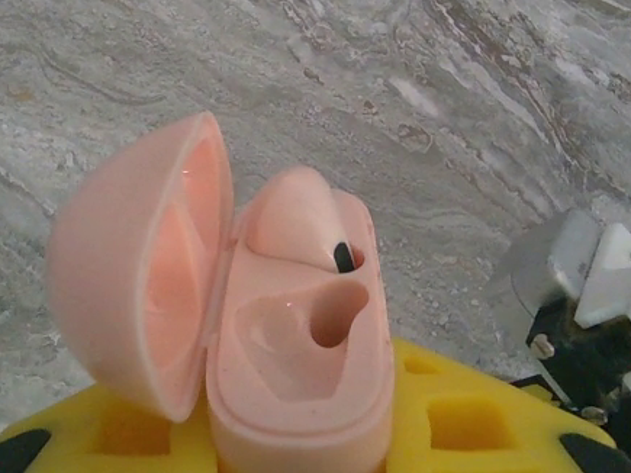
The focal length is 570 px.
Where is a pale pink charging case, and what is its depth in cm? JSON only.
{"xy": [287, 376], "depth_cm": 6.3}
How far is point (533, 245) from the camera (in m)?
0.159
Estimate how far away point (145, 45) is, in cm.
24.7
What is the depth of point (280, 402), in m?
0.056
